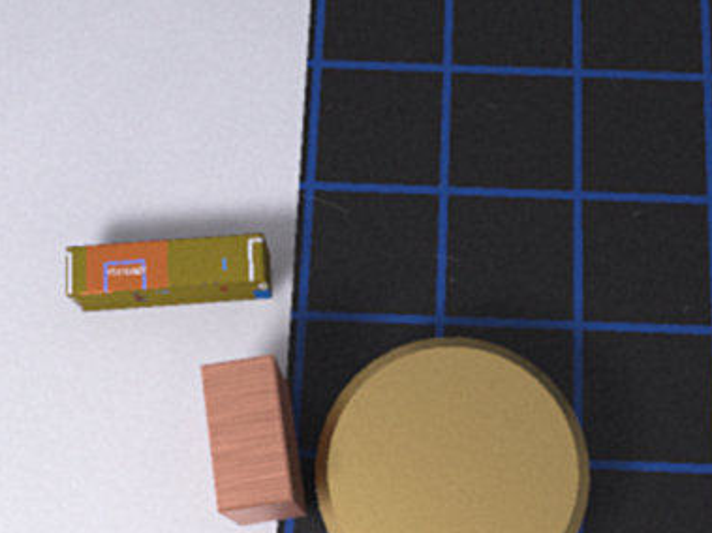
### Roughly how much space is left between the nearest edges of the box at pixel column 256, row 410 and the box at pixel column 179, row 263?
Approximately 3.2 cm.

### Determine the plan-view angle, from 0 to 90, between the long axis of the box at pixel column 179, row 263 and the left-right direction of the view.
Approximately 4 deg.

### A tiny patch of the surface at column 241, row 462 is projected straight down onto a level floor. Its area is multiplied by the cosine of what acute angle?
Approximately 0 deg.

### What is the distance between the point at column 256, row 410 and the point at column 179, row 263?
Approximately 6.9 cm.

